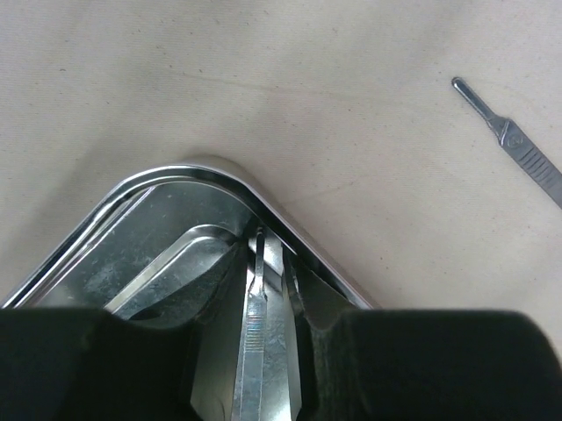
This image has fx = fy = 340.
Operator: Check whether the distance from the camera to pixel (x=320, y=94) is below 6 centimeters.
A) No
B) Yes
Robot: A
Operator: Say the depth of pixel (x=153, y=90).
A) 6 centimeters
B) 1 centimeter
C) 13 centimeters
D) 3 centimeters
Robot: C
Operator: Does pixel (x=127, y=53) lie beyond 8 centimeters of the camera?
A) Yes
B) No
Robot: A
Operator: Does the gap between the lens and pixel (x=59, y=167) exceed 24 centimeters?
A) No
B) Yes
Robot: A
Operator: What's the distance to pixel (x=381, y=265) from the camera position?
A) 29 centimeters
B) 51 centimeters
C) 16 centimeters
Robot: C
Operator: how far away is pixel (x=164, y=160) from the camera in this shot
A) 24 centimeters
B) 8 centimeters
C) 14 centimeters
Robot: C
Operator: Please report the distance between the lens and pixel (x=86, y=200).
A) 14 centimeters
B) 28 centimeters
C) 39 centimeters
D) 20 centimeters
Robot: A
